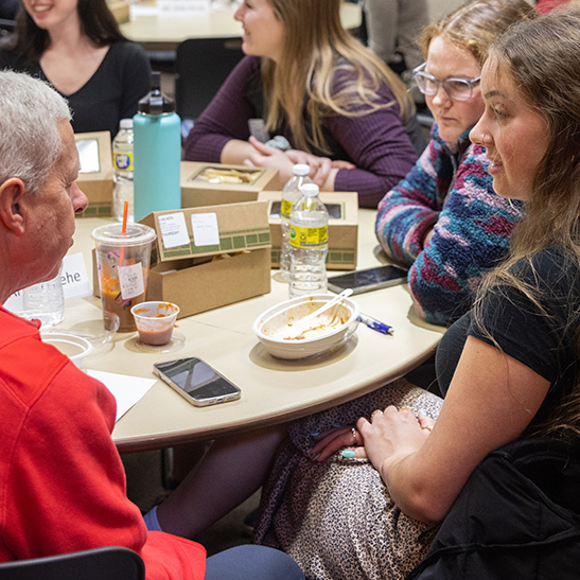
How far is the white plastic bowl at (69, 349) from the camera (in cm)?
182.3
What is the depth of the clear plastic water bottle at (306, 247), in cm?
209.8
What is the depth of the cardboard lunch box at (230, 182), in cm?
243.9
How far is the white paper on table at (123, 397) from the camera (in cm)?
166.8
